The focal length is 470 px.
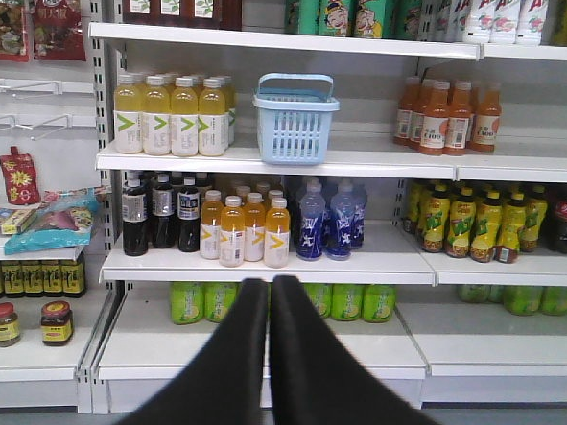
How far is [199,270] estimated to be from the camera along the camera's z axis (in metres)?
1.23

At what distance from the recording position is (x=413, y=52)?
3.519ft

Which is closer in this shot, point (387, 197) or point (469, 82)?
point (469, 82)

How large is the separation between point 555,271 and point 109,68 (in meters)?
1.39

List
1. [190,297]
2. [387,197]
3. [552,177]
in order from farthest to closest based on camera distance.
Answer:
1. [387,197]
2. [190,297]
3. [552,177]

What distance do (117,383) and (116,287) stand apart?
36.8cm

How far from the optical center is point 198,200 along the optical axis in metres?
1.27

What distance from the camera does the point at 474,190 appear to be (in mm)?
1355

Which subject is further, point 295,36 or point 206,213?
point 206,213

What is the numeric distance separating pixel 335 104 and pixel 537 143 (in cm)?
83.3

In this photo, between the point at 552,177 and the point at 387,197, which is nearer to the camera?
the point at 552,177

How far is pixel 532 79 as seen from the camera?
1.50 m

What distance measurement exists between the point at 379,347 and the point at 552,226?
652mm

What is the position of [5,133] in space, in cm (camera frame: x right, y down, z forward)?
(-76.6, -21.7, 128.8)

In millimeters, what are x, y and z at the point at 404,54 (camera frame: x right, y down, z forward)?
(273, -358, 1072)

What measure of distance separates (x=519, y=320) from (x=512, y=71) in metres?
0.79

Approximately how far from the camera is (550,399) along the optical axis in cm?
143.0

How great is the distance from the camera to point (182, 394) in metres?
0.07

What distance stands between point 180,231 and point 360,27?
27.51 inches

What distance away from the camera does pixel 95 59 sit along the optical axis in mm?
1341

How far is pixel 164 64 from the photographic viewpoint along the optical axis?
54.09 inches

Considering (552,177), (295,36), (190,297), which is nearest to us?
(295,36)

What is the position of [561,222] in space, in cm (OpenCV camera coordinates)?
(82.5, 2.7, 145.0)
